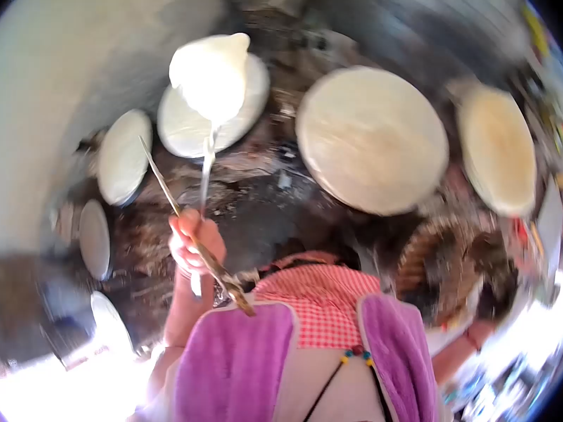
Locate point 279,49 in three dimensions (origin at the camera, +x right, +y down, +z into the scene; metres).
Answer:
(0.005, -1.031, 1.098)

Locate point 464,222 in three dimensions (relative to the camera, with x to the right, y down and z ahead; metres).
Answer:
(0.574, 0.038, 0.494)

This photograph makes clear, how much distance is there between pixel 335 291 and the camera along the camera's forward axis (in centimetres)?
32.5

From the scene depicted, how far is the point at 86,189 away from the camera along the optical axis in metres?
0.938

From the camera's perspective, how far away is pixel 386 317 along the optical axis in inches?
9.63

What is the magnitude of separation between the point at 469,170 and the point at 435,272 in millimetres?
306

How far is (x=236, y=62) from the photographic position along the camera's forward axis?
15.4 centimetres

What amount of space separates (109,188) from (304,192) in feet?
3.470

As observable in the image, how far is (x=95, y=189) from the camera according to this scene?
96.0cm

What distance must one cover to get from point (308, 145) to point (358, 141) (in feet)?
0.398

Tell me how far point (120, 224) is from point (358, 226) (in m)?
1.200

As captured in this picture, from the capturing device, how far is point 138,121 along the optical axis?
0.628 meters

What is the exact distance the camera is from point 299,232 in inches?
51.91

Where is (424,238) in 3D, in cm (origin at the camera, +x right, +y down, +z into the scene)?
(41.5, 7.8, 52.2)

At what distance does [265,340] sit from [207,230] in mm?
155

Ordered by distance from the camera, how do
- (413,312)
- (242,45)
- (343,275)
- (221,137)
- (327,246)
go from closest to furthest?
(242,45)
(413,312)
(343,275)
(221,137)
(327,246)

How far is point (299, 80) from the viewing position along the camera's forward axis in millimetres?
1203

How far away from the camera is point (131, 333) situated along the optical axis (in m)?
0.856

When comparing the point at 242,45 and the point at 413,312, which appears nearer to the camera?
the point at 242,45

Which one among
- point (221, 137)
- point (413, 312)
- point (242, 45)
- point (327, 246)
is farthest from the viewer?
point (327, 246)

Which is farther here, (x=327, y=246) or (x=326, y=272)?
(x=327, y=246)

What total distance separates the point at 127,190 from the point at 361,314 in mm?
831
